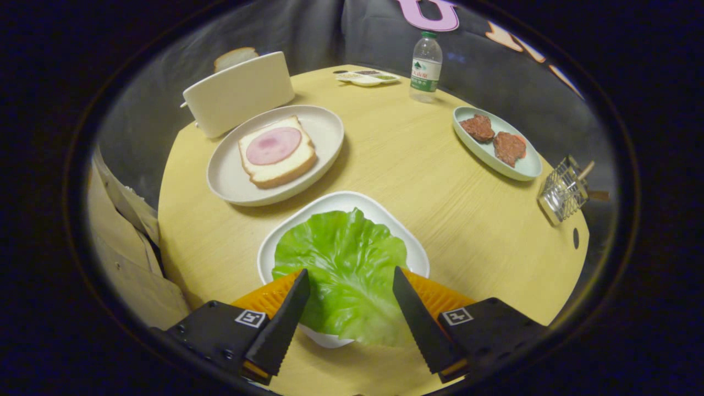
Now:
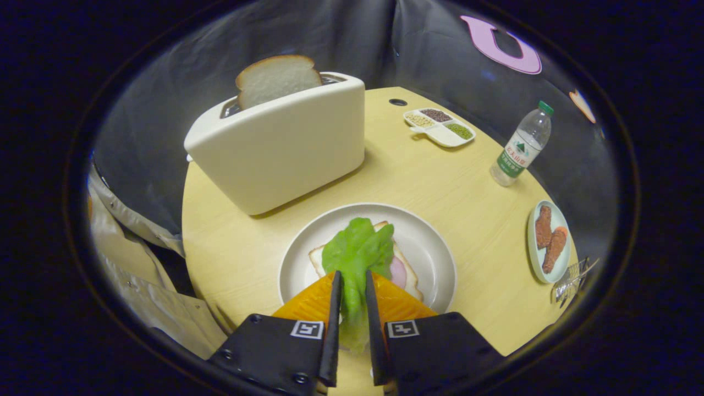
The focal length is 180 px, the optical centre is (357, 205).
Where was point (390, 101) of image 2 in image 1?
[334, 72]
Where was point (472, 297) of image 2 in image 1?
[382, 164]
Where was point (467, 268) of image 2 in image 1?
[372, 143]
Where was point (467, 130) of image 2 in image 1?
[392, 77]
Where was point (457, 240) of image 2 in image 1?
[361, 127]
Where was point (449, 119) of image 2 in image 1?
[377, 73]
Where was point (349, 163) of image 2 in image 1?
[281, 98]
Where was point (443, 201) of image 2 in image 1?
[352, 109]
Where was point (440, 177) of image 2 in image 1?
[354, 100]
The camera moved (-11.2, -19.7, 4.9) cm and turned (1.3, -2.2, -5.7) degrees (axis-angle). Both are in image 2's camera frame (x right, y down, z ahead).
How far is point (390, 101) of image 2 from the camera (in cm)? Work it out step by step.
Same point in image 1: (334, 72)
Lens distortion: too large to triangulate
Estimated depth ≈ 44.5 cm
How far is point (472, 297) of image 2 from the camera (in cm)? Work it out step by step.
Same point in image 1: (382, 164)
Lens distortion: too large to triangulate
Estimated depth ≈ 17.9 cm
